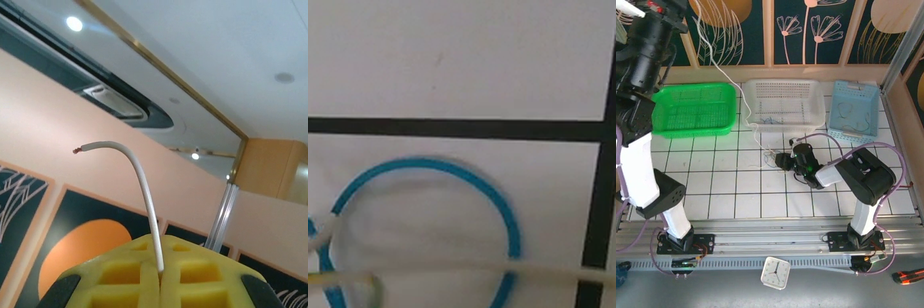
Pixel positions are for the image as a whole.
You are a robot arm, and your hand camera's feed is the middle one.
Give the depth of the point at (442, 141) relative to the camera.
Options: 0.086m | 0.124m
0.124m

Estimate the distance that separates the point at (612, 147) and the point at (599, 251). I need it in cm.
1.7cm

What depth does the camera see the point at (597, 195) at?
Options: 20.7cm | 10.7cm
10.7cm

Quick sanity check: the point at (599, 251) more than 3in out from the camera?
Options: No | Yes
Yes

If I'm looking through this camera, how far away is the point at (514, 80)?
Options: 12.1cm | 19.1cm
12.1cm

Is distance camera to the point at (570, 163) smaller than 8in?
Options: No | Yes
Yes

